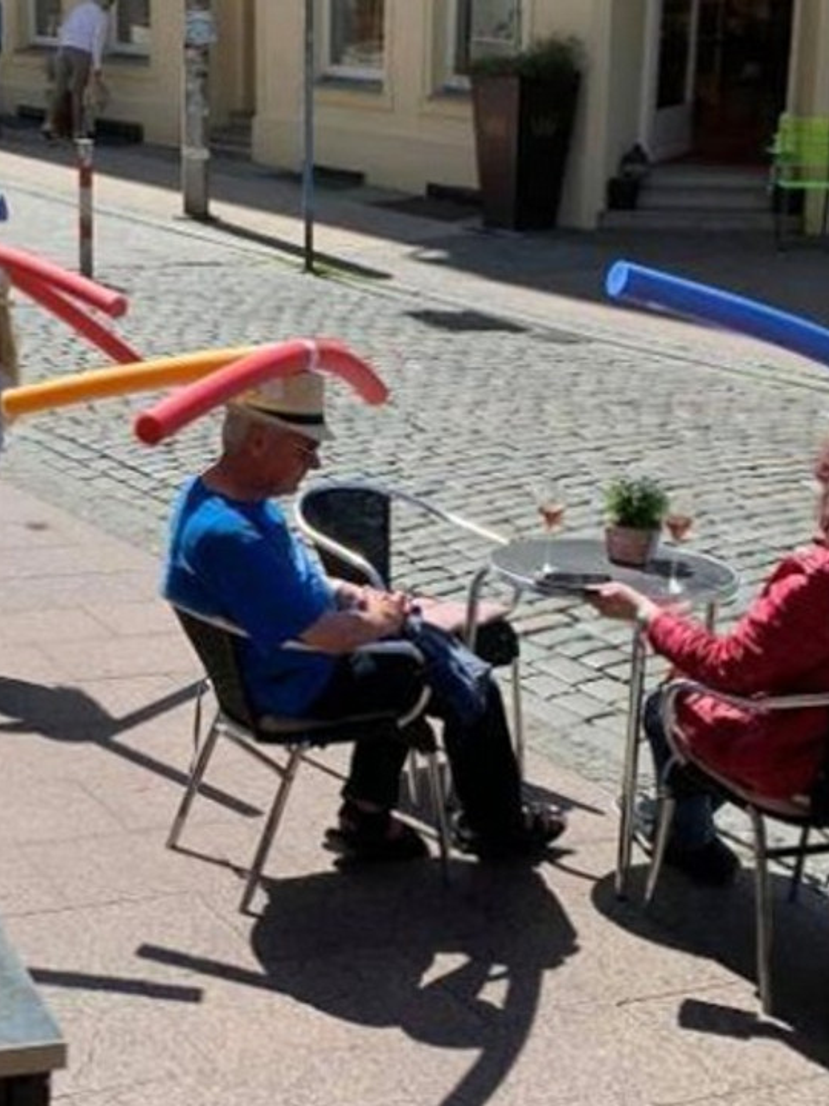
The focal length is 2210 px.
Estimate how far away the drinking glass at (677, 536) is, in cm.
593.8
